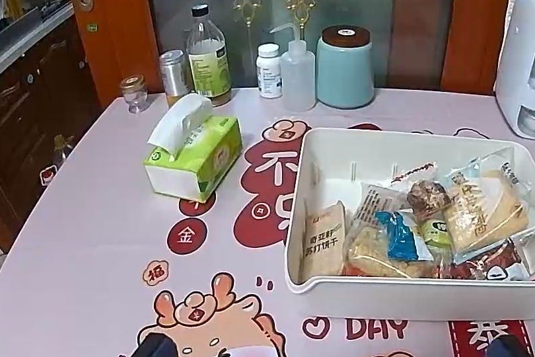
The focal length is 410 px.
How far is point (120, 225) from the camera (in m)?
0.53
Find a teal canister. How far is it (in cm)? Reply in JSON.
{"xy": [346, 71], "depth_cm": 67.5}
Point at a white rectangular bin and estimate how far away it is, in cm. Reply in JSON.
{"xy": [338, 160], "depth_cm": 56.9}
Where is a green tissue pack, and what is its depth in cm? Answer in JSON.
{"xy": [188, 175], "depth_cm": 52.6}
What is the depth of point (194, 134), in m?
0.55
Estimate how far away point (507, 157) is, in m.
0.54
